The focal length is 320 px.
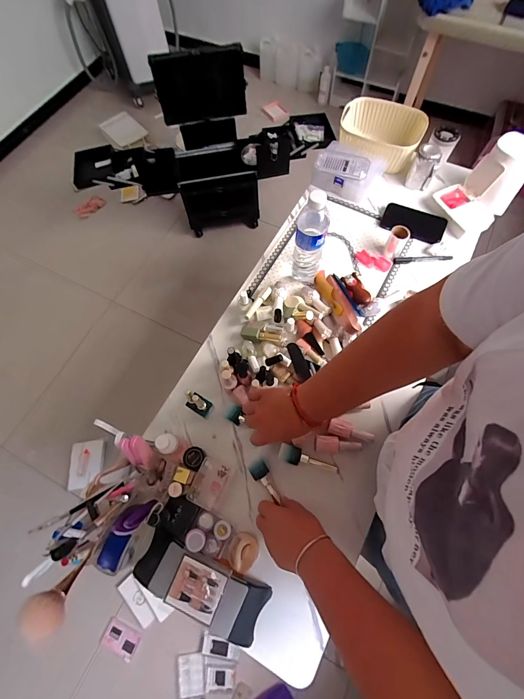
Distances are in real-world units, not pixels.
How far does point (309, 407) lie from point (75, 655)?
129.7cm

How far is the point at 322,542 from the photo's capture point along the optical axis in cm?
46.4

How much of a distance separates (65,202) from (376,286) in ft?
5.928

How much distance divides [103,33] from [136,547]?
2690 mm

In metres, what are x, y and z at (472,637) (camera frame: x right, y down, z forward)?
(0.131, 0.179, 0.201)

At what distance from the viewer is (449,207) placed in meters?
0.801

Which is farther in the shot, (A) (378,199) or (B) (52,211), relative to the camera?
(B) (52,211)

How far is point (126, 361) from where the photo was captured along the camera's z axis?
55.22 inches

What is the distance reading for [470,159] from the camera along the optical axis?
1890mm

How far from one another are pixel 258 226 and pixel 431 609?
1734 millimetres

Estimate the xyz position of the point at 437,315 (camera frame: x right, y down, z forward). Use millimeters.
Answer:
(206, -40, 381)

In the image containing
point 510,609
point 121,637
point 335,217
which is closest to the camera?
point 510,609

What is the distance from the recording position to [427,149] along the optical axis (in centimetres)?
79.1

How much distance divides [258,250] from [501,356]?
1.767 metres

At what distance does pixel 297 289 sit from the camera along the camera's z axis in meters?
0.746

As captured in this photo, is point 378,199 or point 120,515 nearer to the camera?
point 120,515

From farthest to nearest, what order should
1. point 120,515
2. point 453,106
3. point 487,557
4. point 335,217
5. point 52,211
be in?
point 453,106, point 52,211, point 335,217, point 120,515, point 487,557

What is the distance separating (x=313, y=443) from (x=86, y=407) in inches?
44.97

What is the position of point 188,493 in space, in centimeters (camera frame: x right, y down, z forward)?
(-12.8, 24.8, 55.9)

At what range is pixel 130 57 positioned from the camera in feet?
6.541

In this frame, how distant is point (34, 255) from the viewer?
163.2 cm

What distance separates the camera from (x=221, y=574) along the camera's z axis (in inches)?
19.54

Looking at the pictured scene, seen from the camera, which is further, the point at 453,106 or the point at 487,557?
the point at 453,106
